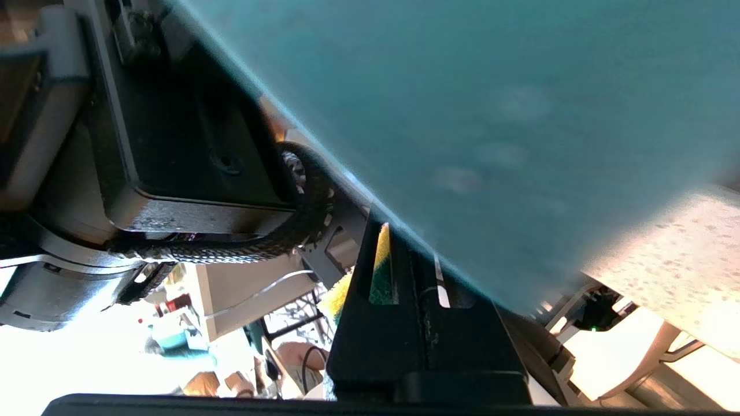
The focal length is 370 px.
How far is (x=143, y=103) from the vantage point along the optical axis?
0.312 ft

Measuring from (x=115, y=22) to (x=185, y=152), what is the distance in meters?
0.04

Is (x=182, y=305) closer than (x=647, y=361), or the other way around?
(x=647, y=361)

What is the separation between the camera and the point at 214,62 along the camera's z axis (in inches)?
4.23

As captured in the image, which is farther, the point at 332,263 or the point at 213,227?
the point at 332,263

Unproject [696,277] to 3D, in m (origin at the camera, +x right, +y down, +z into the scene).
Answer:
(0.224, 0.047, 0.255)

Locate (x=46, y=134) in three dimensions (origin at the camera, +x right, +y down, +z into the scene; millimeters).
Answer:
(-90, -20, 101)

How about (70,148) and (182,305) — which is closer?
(70,148)

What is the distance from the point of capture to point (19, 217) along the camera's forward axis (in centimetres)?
12.0

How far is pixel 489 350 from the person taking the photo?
0.241 feet

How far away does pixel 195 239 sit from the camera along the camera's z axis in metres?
0.12

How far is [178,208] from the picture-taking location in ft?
0.29

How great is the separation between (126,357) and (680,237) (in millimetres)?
4474

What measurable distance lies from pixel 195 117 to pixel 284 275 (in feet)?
6.33

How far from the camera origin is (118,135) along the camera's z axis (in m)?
0.09

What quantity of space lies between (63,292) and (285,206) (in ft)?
0.33

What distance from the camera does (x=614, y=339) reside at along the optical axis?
0.96m

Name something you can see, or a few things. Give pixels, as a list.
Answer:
- bowl (491, 104)
- sponge (378, 271)
